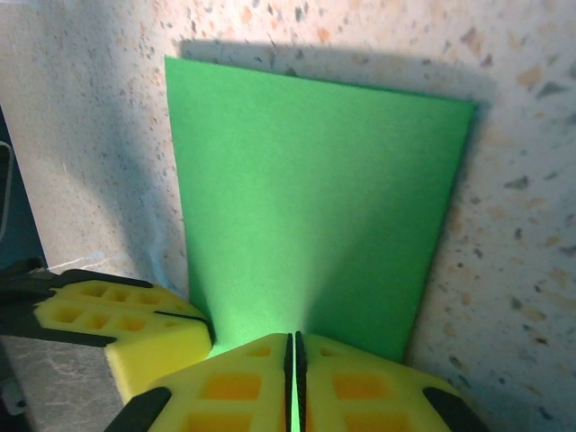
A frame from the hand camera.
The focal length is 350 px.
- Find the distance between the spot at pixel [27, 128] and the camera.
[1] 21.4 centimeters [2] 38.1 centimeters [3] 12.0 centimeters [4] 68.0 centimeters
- 2
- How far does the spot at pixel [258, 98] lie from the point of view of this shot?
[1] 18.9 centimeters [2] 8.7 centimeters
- 2
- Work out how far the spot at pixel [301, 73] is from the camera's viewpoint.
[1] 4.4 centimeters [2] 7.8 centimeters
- 2
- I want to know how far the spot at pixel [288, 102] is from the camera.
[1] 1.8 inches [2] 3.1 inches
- 2
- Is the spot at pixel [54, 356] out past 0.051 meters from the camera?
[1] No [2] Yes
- 2
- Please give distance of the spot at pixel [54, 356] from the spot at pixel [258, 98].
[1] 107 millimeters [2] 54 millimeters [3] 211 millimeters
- 1
